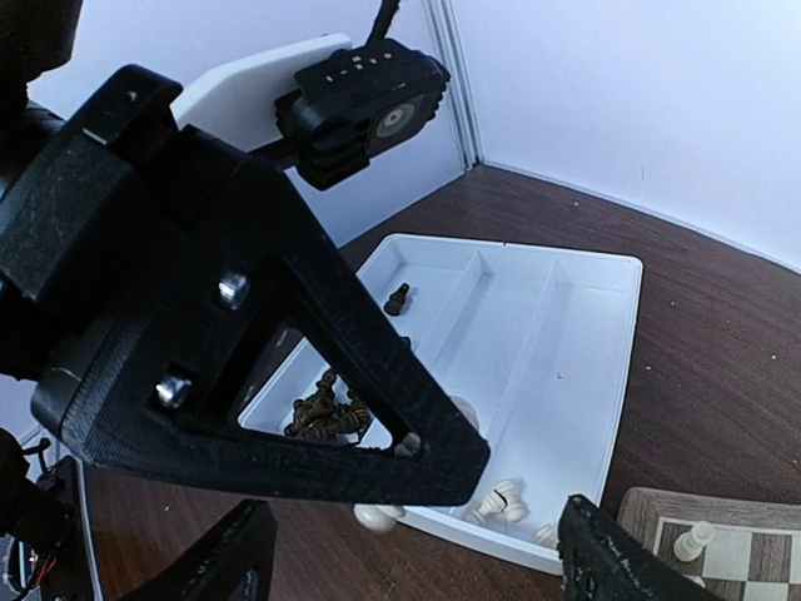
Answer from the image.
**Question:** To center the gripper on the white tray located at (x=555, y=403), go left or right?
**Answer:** right

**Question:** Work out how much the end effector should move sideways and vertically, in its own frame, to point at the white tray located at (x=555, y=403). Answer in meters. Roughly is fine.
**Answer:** right: 0.11 meters / down: 0.11 meters

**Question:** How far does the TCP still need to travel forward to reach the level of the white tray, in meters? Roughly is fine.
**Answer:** 0.18 meters

